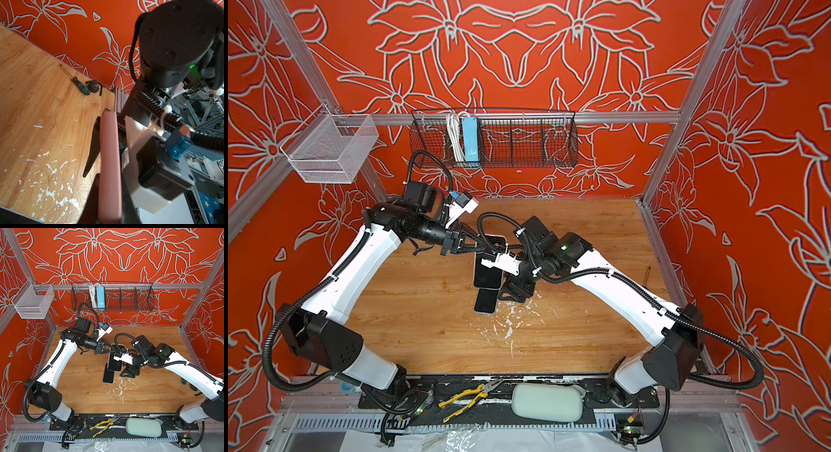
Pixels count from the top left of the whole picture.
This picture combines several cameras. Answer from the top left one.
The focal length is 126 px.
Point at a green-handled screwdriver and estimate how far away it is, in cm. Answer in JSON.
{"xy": [81, 88], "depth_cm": 60.9}
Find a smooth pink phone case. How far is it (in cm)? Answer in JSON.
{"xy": [108, 155], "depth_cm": 7.1}
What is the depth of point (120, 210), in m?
0.057
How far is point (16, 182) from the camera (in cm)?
31.4
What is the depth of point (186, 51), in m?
0.105
